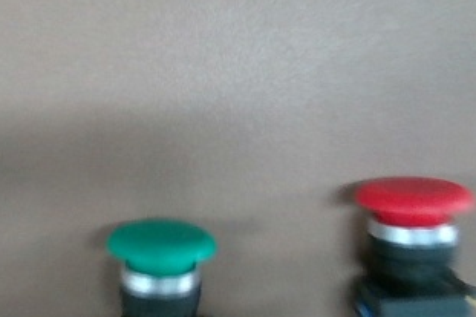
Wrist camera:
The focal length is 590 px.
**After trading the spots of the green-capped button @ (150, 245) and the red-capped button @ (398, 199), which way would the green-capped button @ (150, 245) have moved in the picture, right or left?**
Right

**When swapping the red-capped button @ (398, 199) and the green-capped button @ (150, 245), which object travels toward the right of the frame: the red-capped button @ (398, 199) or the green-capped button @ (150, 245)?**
The green-capped button

